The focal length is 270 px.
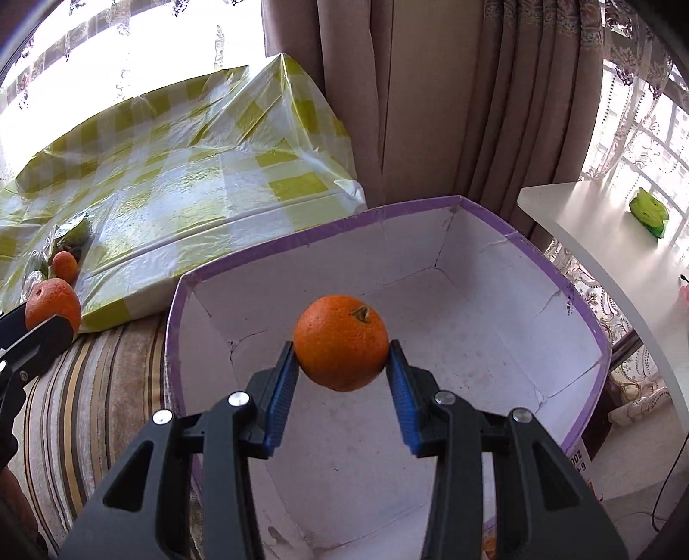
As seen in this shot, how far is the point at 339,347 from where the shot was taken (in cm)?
10.2

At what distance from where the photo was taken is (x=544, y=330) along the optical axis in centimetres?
22.0

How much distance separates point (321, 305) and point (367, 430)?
167mm

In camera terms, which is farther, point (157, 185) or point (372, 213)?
point (157, 185)

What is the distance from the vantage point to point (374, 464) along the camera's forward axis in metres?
0.196

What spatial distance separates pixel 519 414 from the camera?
6.2cm

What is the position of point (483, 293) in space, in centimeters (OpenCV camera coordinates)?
(17.1, 1.2, 29.2)

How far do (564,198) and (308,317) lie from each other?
431 millimetres

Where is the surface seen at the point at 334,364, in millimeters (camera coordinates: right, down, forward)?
(-4, 32, 101)

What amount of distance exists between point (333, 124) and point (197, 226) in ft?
0.859

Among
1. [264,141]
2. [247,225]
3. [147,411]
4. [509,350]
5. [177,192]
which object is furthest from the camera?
[264,141]

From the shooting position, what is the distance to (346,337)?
10.3 centimetres

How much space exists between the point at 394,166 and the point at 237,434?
70.9cm

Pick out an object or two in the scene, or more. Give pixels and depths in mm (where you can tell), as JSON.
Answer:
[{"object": "green packet", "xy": [648, 212]}, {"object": "white side table", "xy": [603, 233]}, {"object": "open box", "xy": [474, 340], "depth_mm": 277}]

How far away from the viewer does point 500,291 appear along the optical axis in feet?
0.880

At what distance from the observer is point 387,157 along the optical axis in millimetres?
623

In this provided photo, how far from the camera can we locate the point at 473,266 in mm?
296

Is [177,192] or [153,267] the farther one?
[177,192]
